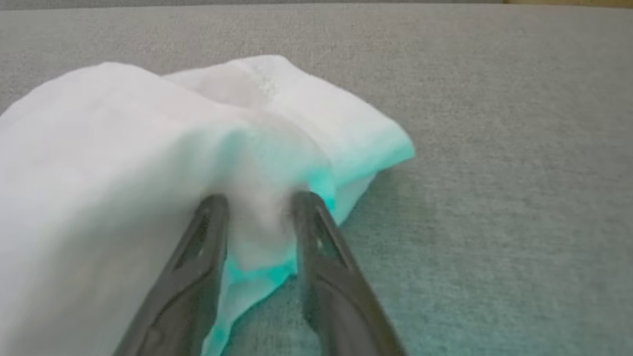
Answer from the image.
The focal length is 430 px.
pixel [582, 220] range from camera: 5.2 in
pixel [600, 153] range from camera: 6.1 in
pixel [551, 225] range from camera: 5.2 in
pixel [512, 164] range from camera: 5.8 in
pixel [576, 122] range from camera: 6.5 in
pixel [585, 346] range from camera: 4.2 in
